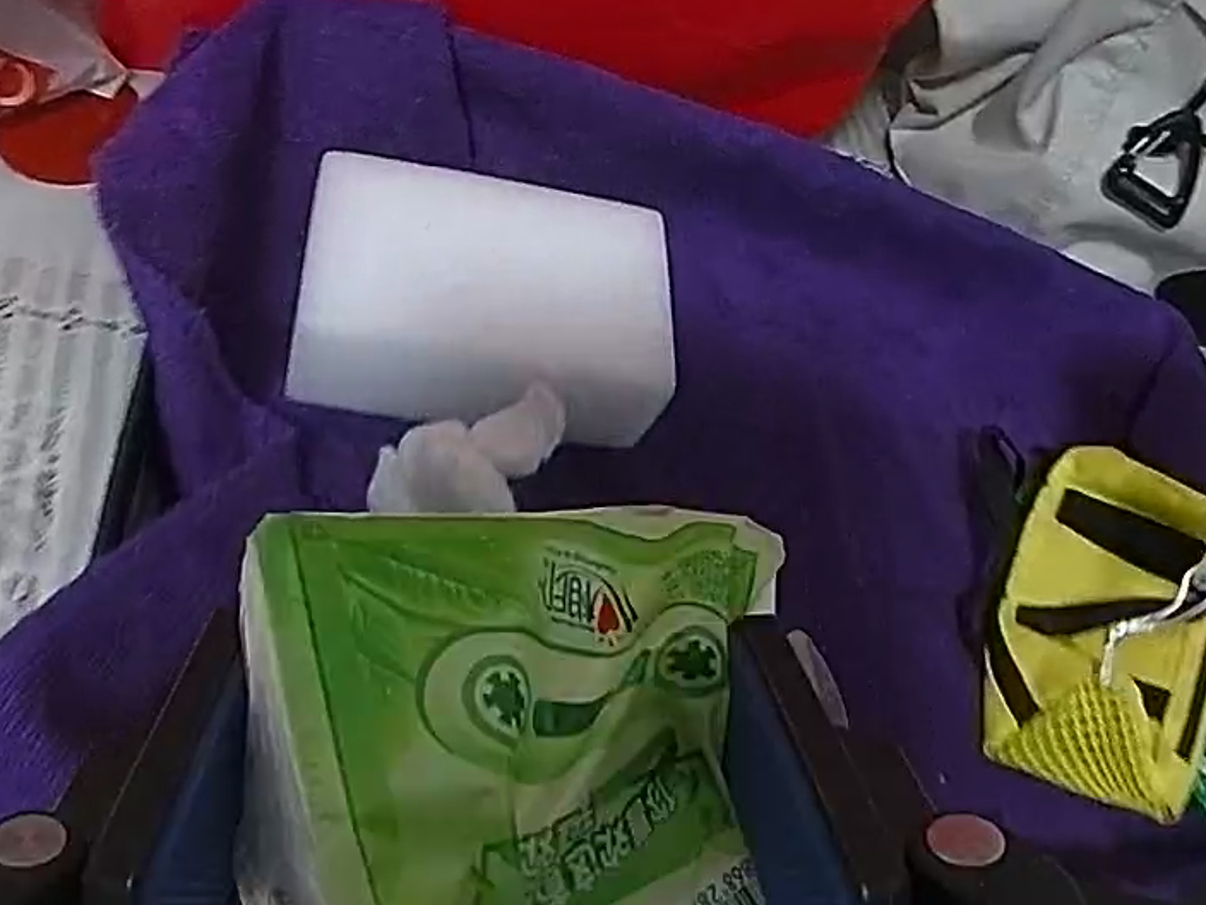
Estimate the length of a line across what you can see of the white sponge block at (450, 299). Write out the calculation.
True size ~ 8.0 cm
Opposite edges: (299, 274), (671, 336)
Apparent size = sqrt((671 - 299)**2 + (336 - 274)**2) = 377 px
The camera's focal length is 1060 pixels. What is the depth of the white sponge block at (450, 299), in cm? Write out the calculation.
Distance = focal length * true size / apparent size = 1060 * 8.0 / 377 = 22.5 cm
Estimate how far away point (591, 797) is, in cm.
10.4
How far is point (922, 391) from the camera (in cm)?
29.8
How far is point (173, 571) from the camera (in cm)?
17.0
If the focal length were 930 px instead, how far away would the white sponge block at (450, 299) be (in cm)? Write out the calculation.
Distance = focal length * true size / apparent size = 930 * 8.0 / 377 = 19.7 cm
